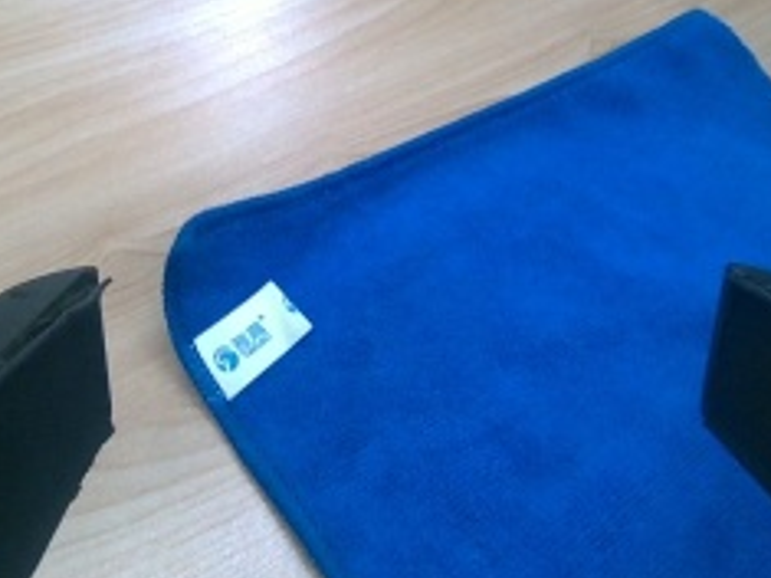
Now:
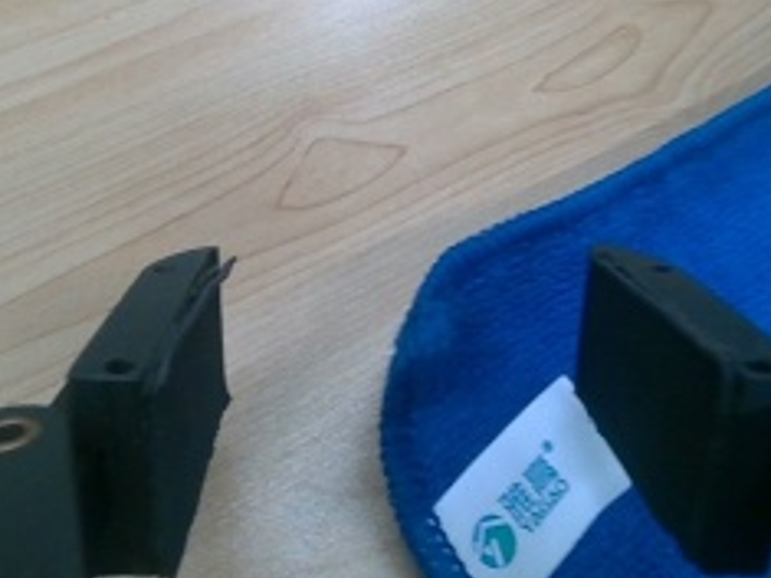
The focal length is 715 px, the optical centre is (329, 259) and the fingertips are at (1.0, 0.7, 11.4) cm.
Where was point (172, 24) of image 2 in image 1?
[23, 174]
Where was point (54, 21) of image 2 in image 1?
out of view
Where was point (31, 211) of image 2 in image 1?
out of view
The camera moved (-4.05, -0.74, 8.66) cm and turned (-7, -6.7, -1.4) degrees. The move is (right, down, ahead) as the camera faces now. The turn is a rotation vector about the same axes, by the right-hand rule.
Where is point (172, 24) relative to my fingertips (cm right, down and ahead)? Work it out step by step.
In image 1: (23, 174)
Lens distortion: small
With the camera's turn undone = (23, 174) rotated by (7, 6.7, 1.4) degrees = (115, 83)
Shift in y = 83 - 24 = 59 px
Pixels from centre = 83 - 259 = -176 px
Depth = (focal length * move down - pixels from centre * move ahead) / shift = (715 * (-0.74) - (-176) * 8.66) / 59 = (-529.1 - (-1524.16)) / 59 = 995.06 / 59 = 16.9 cm
Right of the camera = (x - centre x) * depth / focal length = (172 - 329) * 16.9 / 715 = -3.7 cm
Down from the camera = (y - centre y) * depth / focal length = (24 - 259) * 16.9 / 715 = -5.6 cm
Offset = (right, down, depth) - fingertips = (-3.7, -5.6, 16.9) - (1.0, 0.7, 11.4) = (-4.7, -6.3, 5.5) cm
If I closed now, would that point be between the fingertips? no
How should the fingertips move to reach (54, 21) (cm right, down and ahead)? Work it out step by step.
In image 1: out of view, so can't triangulate
Estimated depth ≈ 16.9 cm
Right of the camera = (x - centre x) * depth / focal length = (54 - 329) * 16.9 / 715 = -6.5 cm
Down from the camera = (y - centre y) * depth / focal length = (21 - 259) * 16.9 / 715 = -5.6 cm
Offset = (right, down, depth) - fingertips = (-6.5, -5.6, 16.9) - (1.0, 0.7, 11.4) = (-7.5, -6.3, 5.5) cm
If I closed now, would that point be between the fingertips? no
